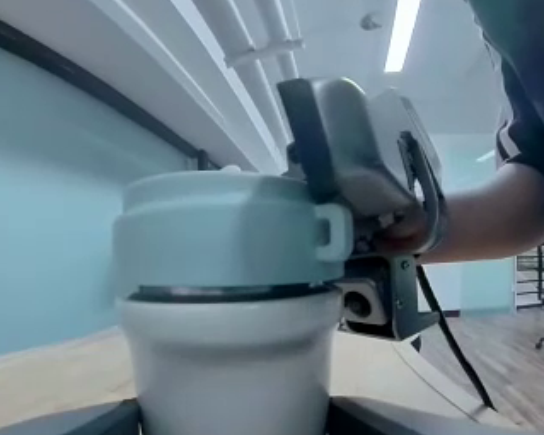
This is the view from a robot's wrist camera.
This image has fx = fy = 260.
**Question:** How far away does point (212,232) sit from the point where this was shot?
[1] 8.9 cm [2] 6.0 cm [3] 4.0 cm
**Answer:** [2] 6.0 cm

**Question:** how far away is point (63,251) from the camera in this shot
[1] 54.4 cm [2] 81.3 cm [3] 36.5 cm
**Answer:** [2] 81.3 cm

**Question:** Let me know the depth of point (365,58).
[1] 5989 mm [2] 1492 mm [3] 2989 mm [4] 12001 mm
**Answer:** [3] 2989 mm

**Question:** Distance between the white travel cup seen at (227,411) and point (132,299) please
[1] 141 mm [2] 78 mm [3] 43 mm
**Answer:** [3] 43 mm

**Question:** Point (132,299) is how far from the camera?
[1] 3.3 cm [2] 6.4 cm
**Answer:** [2] 6.4 cm

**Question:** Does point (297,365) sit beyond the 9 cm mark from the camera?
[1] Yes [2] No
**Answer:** [2] No

